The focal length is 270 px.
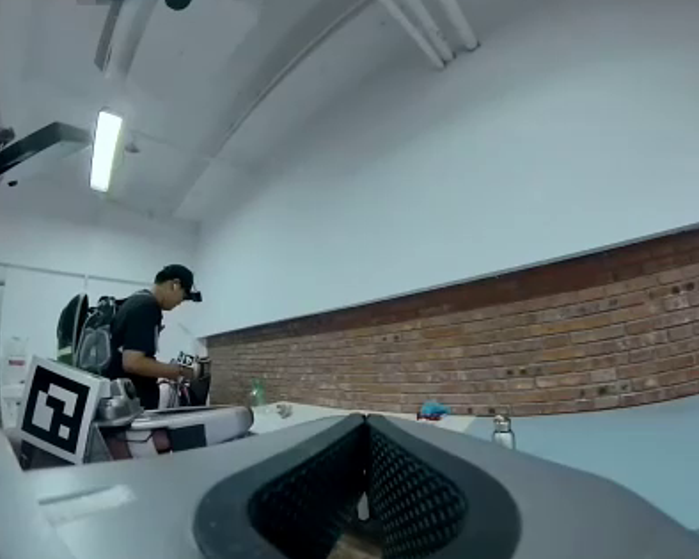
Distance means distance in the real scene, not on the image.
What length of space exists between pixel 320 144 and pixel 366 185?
70.5cm

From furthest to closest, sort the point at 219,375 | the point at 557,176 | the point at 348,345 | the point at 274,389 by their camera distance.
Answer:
the point at 219,375 > the point at 274,389 > the point at 348,345 > the point at 557,176

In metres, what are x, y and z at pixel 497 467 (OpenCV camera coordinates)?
(0.044, 0.056, 0.062)

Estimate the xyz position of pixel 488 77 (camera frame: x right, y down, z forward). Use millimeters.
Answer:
(714, -1092, 1125)

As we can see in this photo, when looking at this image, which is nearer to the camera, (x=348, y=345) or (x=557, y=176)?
(x=557, y=176)

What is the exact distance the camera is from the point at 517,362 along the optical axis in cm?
102.8

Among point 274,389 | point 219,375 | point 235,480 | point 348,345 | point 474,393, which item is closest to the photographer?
point 235,480

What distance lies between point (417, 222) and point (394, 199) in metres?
0.217

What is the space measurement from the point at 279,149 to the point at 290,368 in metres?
2.005

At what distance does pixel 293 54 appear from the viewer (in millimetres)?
1614

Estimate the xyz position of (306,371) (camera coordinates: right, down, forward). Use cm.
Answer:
(-34.2, 70.8, 197.7)

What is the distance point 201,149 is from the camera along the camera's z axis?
244.8 cm

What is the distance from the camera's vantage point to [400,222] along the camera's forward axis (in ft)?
4.603

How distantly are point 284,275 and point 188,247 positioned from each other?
2.489 metres

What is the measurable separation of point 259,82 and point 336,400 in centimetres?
246.6

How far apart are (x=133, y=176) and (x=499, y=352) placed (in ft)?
12.772

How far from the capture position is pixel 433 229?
1.265 m

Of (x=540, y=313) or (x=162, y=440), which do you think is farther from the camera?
(x=540, y=313)

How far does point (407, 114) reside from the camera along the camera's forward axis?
146.2 cm

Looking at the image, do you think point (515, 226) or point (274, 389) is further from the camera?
point (274, 389)

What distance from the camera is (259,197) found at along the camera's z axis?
99.91 inches

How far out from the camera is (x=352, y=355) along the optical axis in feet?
5.543

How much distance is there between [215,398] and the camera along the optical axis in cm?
317.9
